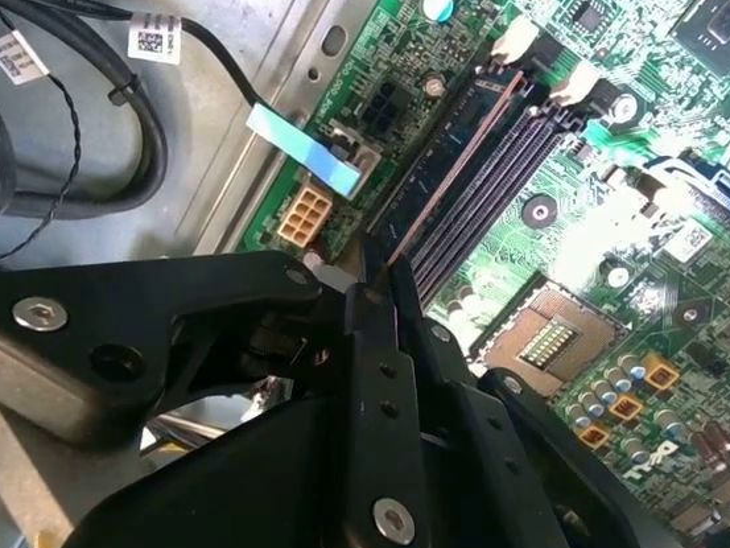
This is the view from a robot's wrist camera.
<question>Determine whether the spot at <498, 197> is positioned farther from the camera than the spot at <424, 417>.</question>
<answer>yes</answer>
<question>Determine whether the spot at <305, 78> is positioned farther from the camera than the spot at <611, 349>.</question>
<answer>no</answer>
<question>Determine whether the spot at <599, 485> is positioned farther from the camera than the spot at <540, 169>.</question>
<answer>no</answer>
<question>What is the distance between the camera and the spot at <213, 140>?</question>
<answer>0.175 m</answer>
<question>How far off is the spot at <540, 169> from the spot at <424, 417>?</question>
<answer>0.102 m</answer>
